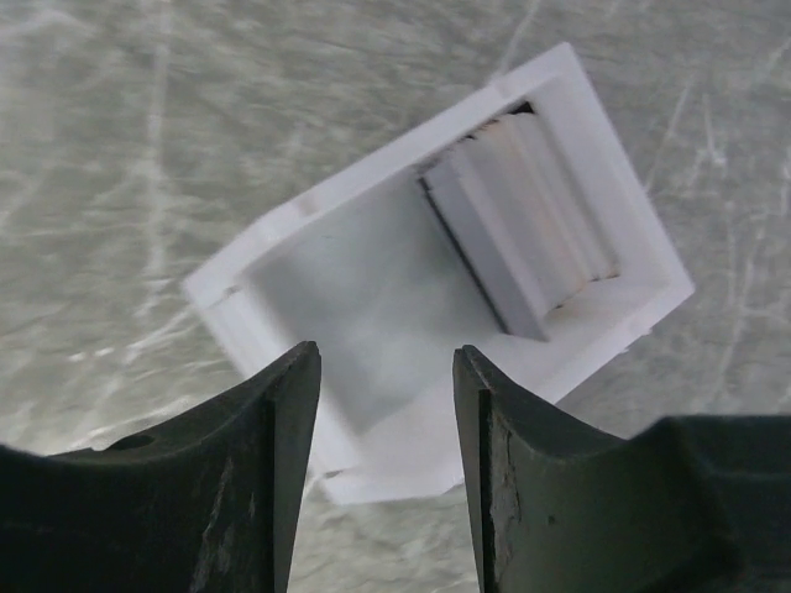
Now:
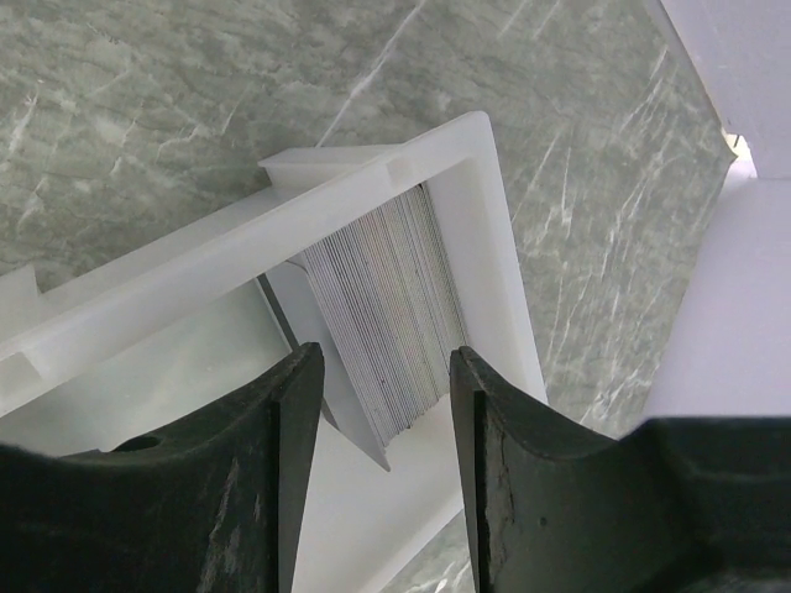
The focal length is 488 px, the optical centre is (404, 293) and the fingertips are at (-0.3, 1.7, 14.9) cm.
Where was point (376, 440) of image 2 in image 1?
[535, 321]
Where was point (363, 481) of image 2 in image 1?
[529, 353]
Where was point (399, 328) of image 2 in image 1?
[543, 231]
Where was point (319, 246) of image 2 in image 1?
[462, 153]
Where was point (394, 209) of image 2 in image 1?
[518, 131]
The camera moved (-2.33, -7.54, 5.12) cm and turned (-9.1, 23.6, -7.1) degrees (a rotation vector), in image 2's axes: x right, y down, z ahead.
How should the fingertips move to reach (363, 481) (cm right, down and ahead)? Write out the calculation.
Match in image 1: (529, 353)
Lens distortion: small
Without the rotation = (529, 353) rotated by (9.1, -23.6, 7.1) degrees = (321, 276)
Parallax in y = 276 - 481 = -205 px
Pixels from centre = 276 - 293 = -17 px
Depth = (focal length * move down - pixels from centre * move ahead) / parallax = (488 * (-7.54) - (-17) * 5.12) / (-205) = (-3679.52 - (-87.04)) / (-205) = -3592.48 / (-205) = 17.5 cm
Right of the camera = (x - centre x) * depth / focal length = (363 - 404) * 17.5 / 488 = -1.5 cm
Down from the camera = (y - centre y) * depth / focal length = (481 - 293) * 17.5 / 488 = 6.7 cm
From the fingertips = (right, down, depth) - fingertips = (-1.5, 6.7, 17.5) - (-0.3, 1.7, 14.9) = (-1.2, 5.0, 2.6) cm
Between the fingers? no
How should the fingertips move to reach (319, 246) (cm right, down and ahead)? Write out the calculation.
Match in image 1: (462, 153)
Lens distortion: small
Without the rotation = (462, 153) rotated by (9.1, -23.6, 7.1) degrees = (278, 54)
Parallax in y = 54 - 246 = -192 px
Pixels from centre = 54 - 293 = -239 px
Depth = (focal length * move down - pixels from centre * move ahead) / parallax = (488 * (-7.54) - (-239) * 5.12) / (-192) = (-3679.52 - (-1223.68)) / (-192) = -2455.84 / (-192) = 12.8 cm
Right of the camera = (x - centre x) * depth / focal length = (319 - 404) * 12.8 / 488 = -2.2 cm
Down from the camera = (y - centre y) * depth / focal length = (246 - 293) * 12.8 / 488 = -1.2 cm
From the fingertips = (right, down, depth) - fingertips = (-2.2, -1.2, 12.8) - (-0.3, 1.7, 14.9) = (-1.9, -2.9, -2.1) cm
Between the fingers? no
